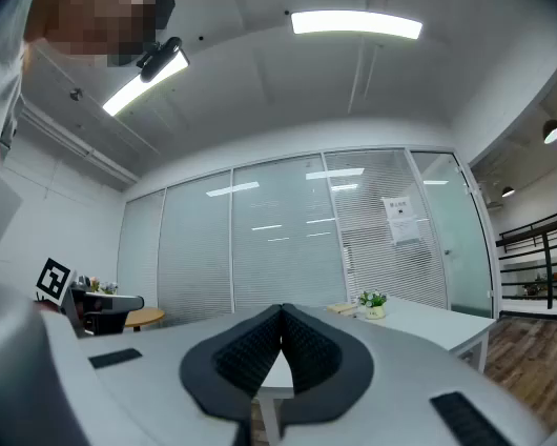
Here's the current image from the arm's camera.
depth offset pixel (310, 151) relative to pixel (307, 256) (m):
0.30
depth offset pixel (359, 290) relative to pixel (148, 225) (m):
-0.69
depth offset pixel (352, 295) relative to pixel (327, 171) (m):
-0.39
